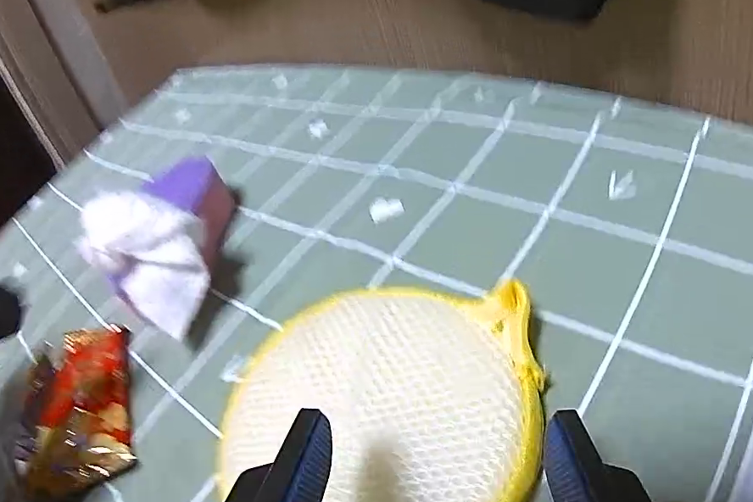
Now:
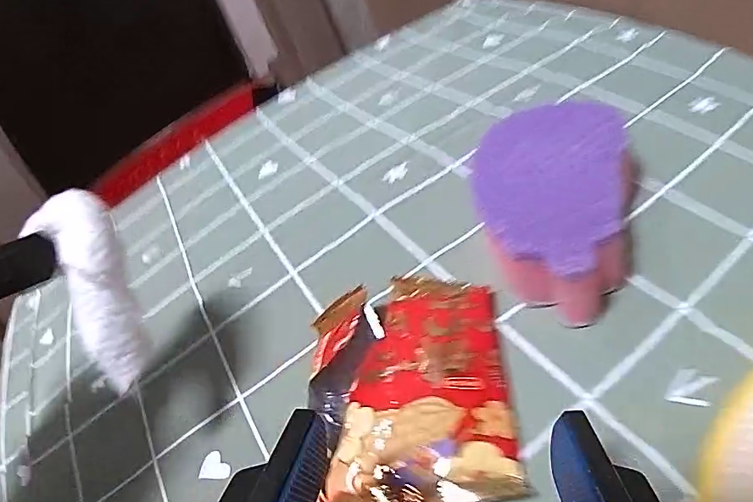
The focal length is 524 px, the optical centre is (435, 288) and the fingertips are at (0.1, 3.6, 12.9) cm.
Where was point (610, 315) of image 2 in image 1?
[211, 328]
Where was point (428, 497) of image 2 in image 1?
[75, 477]
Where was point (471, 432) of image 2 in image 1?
[96, 428]
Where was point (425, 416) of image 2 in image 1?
[75, 422]
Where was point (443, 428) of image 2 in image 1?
[83, 428]
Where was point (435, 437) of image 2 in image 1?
[79, 435]
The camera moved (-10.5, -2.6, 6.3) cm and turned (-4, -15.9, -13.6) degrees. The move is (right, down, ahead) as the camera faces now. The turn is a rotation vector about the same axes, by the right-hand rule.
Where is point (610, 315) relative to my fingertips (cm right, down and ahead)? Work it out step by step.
Same point in image 1: (211, 328)
Lens distortion: too large to triangulate
Estimated depth ~ 17.7 cm
Right of the camera ~ 6.1 cm
Down from the camera ~ 1.0 cm
Offset = (right, down, depth) - fingertips = (6.1, 1.0, 17.7) - (0.1, 3.6, 12.9) = (6.0, -2.6, 4.8) cm
Between the fingers? no
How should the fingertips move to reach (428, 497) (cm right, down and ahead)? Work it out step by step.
Same point in image 1: (75, 477)
Lens distortion: too large to triangulate
Estimated depth ~ 14.2 cm
Right of the camera ~ -0.2 cm
Down from the camera ~ 6.0 cm
Offset = (right, down, depth) - fingertips = (-0.2, 6.0, 14.2) - (0.1, 3.6, 12.9) = (-0.3, 2.4, 1.3) cm
Between the fingers? no
